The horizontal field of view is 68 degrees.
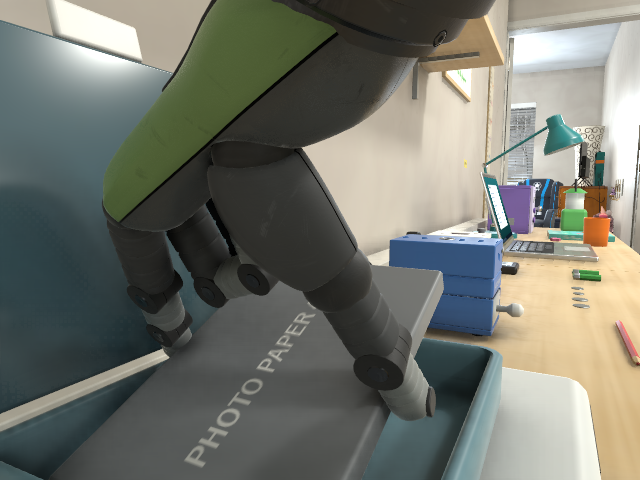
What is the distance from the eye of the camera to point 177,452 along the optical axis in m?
0.162

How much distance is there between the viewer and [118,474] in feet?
0.519

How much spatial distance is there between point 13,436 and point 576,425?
245 mm

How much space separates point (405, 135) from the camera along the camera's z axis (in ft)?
4.224

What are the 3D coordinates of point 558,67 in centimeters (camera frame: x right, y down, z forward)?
(350.6, -253.6, 696.8)

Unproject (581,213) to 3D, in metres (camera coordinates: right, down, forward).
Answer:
(1.122, -0.114, 2.034)

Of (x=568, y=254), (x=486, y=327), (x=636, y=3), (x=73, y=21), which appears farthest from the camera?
(x=636, y=3)

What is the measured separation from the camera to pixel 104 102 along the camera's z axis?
0.228 m

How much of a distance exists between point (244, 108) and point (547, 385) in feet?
0.843

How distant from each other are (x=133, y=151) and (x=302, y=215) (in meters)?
0.054

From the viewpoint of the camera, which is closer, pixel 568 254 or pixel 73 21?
pixel 73 21

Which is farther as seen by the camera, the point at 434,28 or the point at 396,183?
the point at 396,183

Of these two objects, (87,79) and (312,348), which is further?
(87,79)

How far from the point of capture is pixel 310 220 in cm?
12.5

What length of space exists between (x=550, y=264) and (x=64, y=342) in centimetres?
117.9

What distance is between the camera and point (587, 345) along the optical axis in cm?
55.4

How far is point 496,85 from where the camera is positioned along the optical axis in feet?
9.825

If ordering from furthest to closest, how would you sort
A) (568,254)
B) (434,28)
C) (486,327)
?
(568,254)
(486,327)
(434,28)

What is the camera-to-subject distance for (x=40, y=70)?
7.94 inches

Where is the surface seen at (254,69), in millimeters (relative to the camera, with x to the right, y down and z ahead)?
(-14, -38, 105)

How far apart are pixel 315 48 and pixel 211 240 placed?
0.338 ft

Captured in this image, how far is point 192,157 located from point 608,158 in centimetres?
652.2

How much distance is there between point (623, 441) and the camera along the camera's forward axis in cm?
34.2
